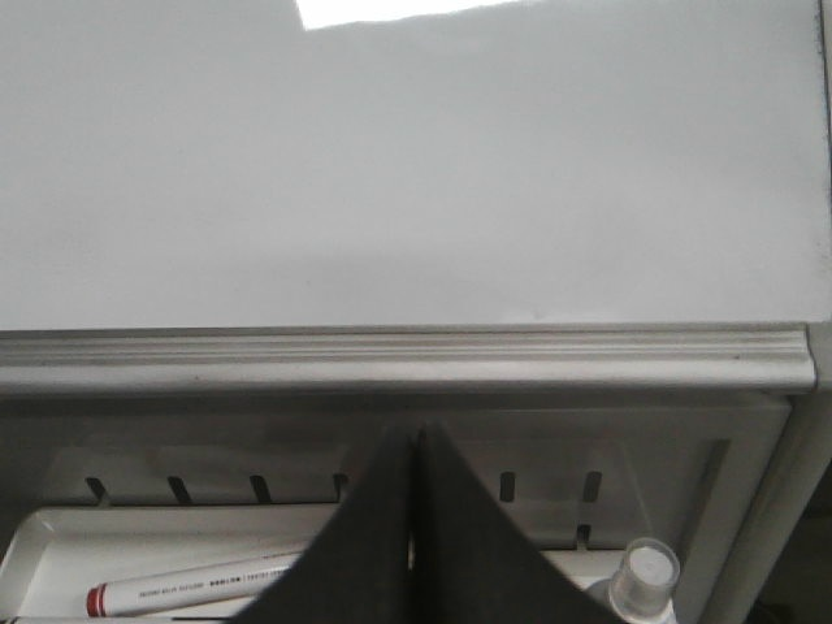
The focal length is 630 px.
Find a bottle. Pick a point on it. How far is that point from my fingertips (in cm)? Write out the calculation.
Where the fingertips would meet: at (424, 471), depth ~ 11.7 cm
Bottle: at (644, 577), depth ~ 23.2 cm
Forward = object depth - fingertip depth = 23.2 - 11.7 = 11.5 cm
Right of the fingertips ~ 8.0 cm
Down from the fingertips ~ 6.9 cm
Total distance = sqrt(forward**2 + right**2 + down**2) = sqrt(11.5**2 + 8.0**2 + 6.9**2) = 15.6 cm
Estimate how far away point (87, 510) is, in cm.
33.0
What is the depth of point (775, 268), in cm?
20.5
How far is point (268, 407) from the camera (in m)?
0.227
